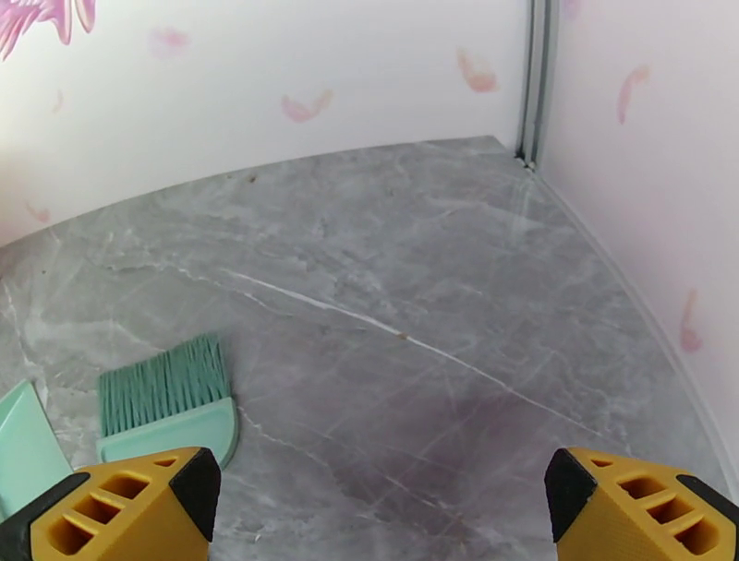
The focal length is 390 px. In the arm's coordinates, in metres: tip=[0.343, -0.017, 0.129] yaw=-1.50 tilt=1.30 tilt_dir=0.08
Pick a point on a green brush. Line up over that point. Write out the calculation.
Green brush: pixel (167, 401)
Going straight down, the gripper lands at: (396, 540)
Error right in the image ~ -0.159 m
Error up in the image ~ 0.083 m
Image right, in the arm's axes = (cos(yaw), sin(yaw)) = (cos(-1.50), sin(-1.50)) = (0.071, -0.997)
Image up, in the arm's axes = (-sin(yaw), cos(yaw)) = (0.997, 0.071)
Move = error right * image right + error up * image up = -0.159 * (0.071, -0.997) + 0.083 * (0.997, 0.071) = (0.071, 0.164) m
Goal = tip + move = (0.343, -0.017) + (0.071, 0.164) = (0.414, 0.147) m
Length of the move = sqrt(0.071**2 + 0.164**2) = 0.179 m
Lined up to begin with (within 0.02 m)? 0.179 >= 0.02, so no
